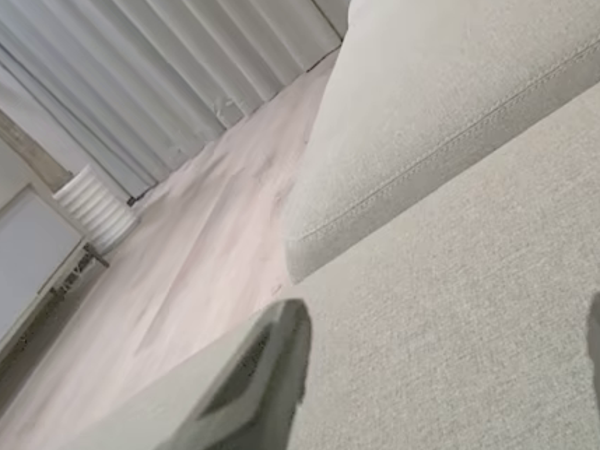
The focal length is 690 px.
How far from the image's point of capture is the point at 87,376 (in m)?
2.231

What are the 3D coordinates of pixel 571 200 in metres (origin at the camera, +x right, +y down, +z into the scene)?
(0.127, -0.012, 0.310)

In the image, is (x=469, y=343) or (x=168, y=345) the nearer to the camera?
(x=469, y=343)

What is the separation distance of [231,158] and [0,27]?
1.575 m

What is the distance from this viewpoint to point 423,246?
0.390 meters

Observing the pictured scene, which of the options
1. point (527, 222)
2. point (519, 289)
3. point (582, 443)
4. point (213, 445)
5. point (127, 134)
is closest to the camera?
point (213, 445)

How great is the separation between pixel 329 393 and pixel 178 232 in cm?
262.5

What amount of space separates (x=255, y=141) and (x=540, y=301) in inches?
121.38

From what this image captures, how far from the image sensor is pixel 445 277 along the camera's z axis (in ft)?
1.104

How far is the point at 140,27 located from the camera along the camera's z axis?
3.981 metres

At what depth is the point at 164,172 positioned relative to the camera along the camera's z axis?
4387 mm

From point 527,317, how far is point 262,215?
79.11 inches

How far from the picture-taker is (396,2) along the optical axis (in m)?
1.209

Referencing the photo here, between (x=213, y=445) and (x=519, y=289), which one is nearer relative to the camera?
(x=213, y=445)

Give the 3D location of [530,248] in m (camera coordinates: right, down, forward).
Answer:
(0.104, 0.010, 0.302)

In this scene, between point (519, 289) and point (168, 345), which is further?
point (168, 345)

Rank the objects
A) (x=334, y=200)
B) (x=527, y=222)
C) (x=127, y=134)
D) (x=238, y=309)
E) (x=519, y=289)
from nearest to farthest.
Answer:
(x=519, y=289) < (x=527, y=222) < (x=334, y=200) < (x=238, y=309) < (x=127, y=134)

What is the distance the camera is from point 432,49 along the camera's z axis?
77.8cm

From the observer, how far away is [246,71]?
13.222ft

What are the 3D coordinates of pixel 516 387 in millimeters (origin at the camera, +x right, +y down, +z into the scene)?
(79, 60, 241)

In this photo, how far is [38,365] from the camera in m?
2.834

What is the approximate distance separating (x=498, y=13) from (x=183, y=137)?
144.10 inches

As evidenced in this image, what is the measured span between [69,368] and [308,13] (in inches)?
89.33
